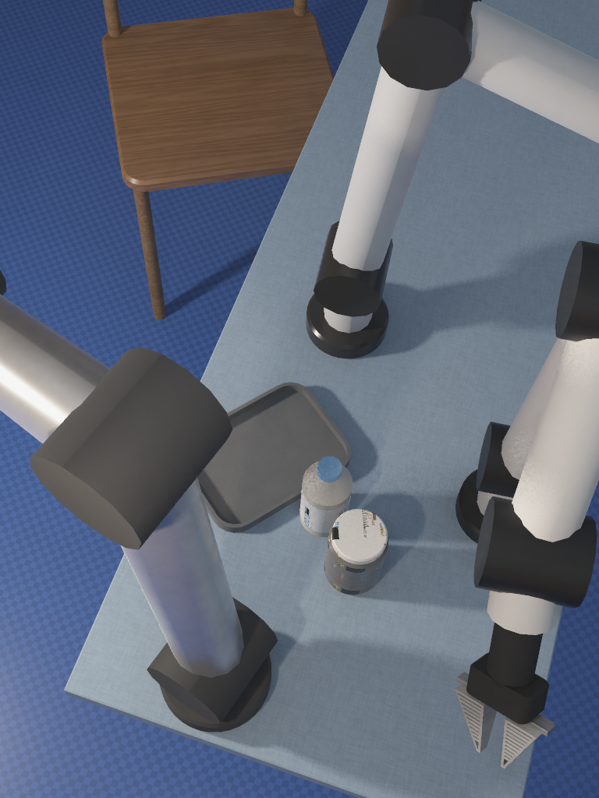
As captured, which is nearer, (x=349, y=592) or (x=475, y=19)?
(x=475, y=19)

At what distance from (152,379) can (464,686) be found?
0.514 m

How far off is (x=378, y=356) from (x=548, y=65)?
58.3 cm

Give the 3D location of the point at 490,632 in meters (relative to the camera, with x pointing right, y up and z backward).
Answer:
(0.245, -0.300, -1.318)

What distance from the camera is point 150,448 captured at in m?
0.736

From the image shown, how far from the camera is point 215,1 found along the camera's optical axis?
2782 millimetres

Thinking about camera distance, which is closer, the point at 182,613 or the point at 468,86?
the point at 182,613

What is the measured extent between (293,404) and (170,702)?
453mm

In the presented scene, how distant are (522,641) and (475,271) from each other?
0.758 metres

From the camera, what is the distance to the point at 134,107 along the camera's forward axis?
1.963 meters

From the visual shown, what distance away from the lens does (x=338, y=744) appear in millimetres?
1244

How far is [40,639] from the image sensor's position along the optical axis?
6.304 feet

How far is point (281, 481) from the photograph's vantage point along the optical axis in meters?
1.408

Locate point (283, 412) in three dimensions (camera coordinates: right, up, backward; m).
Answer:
(-0.023, -0.019, -1.460)

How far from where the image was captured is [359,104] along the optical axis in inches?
69.32

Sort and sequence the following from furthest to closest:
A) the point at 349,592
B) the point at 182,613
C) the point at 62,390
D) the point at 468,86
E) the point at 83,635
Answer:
the point at 83,635, the point at 468,86, the point at 349,592, the point at 182,613, the point at 62,390

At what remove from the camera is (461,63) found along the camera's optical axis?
3.307 ft

